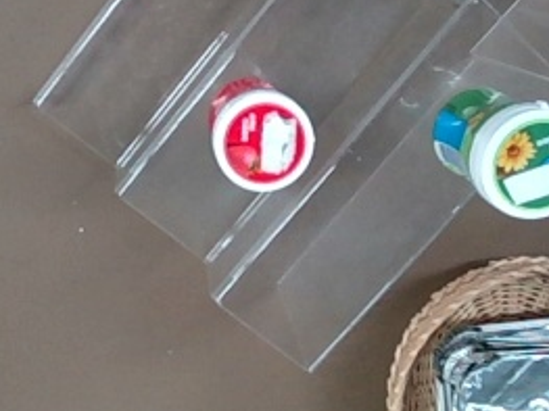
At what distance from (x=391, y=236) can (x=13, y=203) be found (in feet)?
0.881

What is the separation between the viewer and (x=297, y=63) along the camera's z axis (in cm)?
58.7

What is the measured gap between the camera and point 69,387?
0.635 m

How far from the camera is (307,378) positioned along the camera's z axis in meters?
0.661

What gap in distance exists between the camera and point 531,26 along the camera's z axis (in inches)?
22.35

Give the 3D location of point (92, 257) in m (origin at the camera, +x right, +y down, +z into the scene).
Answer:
(-0.135, 0.039, 0.608)

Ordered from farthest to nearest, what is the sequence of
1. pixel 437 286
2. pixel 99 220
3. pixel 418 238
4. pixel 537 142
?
pixel 437 286, pixel 99 220, pixel 418 238, pixel 537 142

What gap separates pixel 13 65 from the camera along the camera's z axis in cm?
56.0

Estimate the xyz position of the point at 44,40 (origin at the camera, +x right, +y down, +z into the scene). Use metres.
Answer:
(-0.159, -0.114, 0.558)

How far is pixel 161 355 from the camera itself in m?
0.638

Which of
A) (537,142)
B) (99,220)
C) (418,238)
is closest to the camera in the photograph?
(537,142)

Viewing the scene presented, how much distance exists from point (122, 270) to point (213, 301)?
73 mm

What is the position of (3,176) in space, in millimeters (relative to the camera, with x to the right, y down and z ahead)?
(-195, -21, 581)

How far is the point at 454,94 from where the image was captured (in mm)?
487

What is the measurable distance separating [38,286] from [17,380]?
7.9cm

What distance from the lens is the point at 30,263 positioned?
1.977 ft

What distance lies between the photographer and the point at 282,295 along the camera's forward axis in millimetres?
618

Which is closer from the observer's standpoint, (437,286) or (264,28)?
(264,28)

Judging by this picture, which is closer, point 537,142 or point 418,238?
point 537,142

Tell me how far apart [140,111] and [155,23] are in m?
0.063

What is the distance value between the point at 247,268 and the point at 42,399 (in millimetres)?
193

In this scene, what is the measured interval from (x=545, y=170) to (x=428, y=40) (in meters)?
0.216

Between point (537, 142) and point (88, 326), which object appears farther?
point (88, 326)
